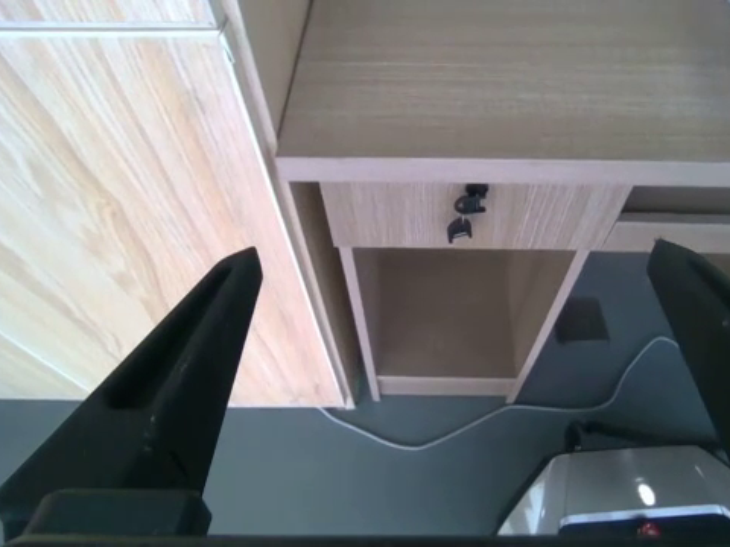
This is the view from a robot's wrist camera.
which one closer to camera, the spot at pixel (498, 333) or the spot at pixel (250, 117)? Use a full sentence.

Between the spot at pixel (498, 333) and the spot at pixel (250, 117), the one more in the foreground is the spot at pixel (250, 117).

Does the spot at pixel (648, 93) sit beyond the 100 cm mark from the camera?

no

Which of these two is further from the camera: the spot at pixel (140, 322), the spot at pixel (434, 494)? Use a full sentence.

Of the spot at pixel (140, 322) and the spot at pixel (434, 494), the more distant from the viewpoint is the spot at pixel (434, 494).

